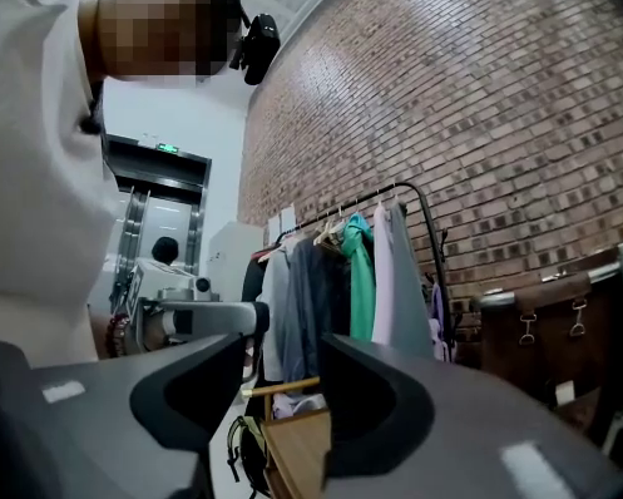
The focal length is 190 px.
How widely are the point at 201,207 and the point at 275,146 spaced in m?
1.135

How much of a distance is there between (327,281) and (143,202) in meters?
2.299

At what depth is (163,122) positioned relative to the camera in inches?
71.02

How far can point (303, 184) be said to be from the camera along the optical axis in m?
1.455

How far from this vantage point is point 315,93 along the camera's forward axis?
4.679 feet

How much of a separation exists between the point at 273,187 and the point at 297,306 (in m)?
1.326

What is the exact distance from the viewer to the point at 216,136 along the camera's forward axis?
224.9cm

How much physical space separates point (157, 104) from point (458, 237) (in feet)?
11.680

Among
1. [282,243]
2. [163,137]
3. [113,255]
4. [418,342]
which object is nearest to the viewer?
[418,342]

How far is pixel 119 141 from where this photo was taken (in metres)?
1.435

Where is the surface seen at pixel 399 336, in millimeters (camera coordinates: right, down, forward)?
(228, 221, 453)

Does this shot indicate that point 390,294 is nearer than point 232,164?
Yes

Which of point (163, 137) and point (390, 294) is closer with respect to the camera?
point (390, 294)

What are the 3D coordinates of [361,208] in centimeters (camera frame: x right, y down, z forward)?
(25.0, -20.0, 93.0)

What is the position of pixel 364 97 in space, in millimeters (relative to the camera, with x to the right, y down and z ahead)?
(381, -1013, 1076)

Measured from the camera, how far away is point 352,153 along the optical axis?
1.142 m

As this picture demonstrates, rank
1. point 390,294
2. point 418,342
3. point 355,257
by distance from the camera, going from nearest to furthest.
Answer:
point 418,342
point 390,294
point 355,257

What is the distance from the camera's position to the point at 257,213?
1.948 m

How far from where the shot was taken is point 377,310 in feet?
1.685

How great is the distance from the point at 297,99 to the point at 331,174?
1073 millimetres

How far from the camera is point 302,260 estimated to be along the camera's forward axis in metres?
0.816

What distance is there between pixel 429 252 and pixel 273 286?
742mm
